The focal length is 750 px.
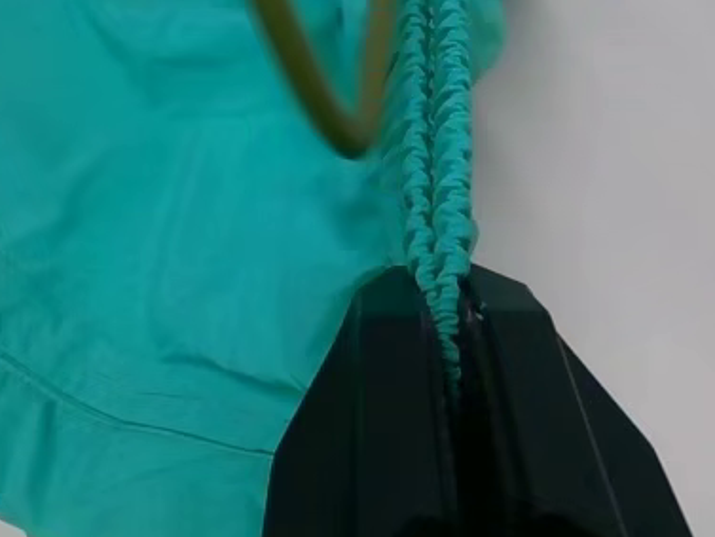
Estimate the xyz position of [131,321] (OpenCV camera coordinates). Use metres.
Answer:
(-0.056, 0.013, 0.189)

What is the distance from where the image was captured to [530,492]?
0.062 metres

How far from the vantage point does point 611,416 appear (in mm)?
69

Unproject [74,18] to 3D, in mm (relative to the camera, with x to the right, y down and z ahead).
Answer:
(-86, -77, 224)

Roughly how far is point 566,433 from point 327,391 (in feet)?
0.072

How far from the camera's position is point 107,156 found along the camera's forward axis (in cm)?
20.4

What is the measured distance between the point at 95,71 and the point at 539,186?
0.135m

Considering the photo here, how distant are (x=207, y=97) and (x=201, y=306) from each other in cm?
6.3

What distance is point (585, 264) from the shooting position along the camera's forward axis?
0.221 m

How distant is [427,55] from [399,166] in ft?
0.058

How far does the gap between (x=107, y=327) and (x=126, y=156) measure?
0.161ft

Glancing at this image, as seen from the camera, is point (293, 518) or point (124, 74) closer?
point (293, 518)

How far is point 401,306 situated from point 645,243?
0.564 feet

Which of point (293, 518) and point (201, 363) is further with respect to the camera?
point (201, 363)

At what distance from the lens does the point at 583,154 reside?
0.231 metres

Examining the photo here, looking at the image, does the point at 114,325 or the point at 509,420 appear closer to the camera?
the point at 509,420

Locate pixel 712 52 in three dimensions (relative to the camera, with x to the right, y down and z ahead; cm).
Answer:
(12.5, -7.6, 25.6)

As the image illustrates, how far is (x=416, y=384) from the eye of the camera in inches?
2.74

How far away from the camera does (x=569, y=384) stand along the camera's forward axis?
0.070m

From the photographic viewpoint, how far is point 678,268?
0.228m

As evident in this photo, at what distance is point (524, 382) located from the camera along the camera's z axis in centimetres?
6.9
